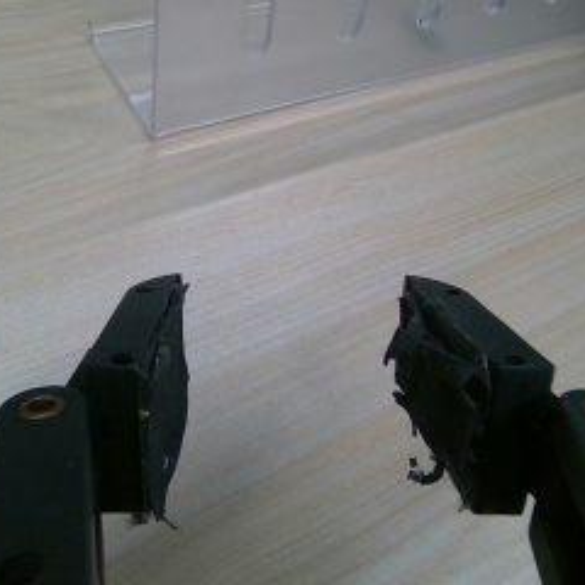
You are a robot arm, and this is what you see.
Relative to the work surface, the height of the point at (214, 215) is 0.0 inches.
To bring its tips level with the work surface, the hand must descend 1.5 inches.
